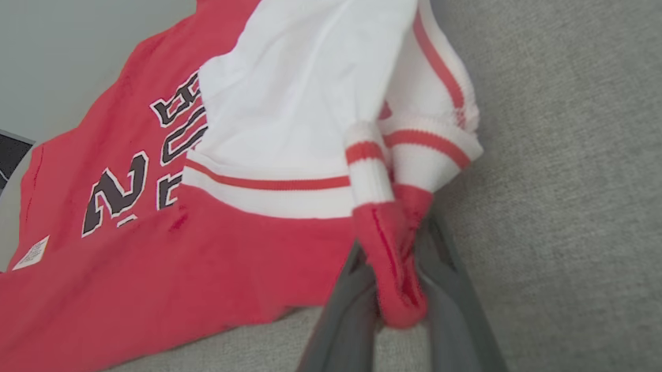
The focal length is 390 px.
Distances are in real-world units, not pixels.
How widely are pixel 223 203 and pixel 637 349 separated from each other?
0.147 m

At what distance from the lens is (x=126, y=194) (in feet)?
0.841

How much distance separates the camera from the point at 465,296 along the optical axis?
6.8cm

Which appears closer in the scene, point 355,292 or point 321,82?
point 355,292

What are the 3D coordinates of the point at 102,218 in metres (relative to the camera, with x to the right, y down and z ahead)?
(-0.142, 0.020, 0.269)

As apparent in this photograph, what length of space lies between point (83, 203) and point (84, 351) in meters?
0.111

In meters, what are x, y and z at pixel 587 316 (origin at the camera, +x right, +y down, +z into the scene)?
(0.062, 0.032, 0.086)

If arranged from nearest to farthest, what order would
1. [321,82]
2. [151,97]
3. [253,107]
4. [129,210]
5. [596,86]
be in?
[596,86], [321,82], [253,107], [129,210], [151,97]

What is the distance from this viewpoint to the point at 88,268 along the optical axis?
246mm

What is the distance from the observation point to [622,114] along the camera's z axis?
0.093 meters

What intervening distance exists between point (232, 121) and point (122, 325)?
0.119m

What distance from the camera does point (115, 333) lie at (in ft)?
0.700

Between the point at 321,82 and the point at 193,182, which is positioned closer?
the point at 321,82

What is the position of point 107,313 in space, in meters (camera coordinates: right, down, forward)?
(-0.114, 0.066, 0.222)

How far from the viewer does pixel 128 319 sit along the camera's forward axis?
208 millimetres

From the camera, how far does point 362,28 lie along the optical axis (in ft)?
0.434

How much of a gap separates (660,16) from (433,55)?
0.213 ft

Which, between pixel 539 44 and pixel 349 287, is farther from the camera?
pixel 539 44

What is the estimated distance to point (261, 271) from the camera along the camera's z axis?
15.2 cm

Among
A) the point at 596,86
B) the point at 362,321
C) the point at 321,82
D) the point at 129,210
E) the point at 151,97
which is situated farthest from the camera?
the point at 151,97

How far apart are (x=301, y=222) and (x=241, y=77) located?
0.080 metres

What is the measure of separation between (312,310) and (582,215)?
9.5 cm

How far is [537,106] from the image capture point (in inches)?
4.27
